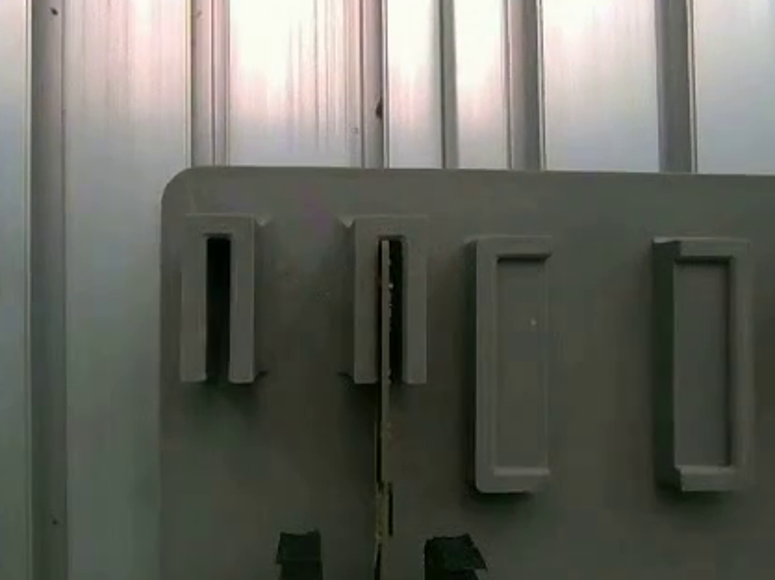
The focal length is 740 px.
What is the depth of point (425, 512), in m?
0.175
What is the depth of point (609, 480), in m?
0.177
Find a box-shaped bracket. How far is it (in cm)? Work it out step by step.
Location: (703, 347)
Edges: (703, 239), (703, 491)
Apparent size = 491 − 239 = 252 px
Physical size ≈ 5.8 cm
Distance from the camera = focal length × physical size ÷ apparent size = 740 × 5.8 ÷ 252 = 17.0 cm
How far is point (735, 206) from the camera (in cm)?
18.1
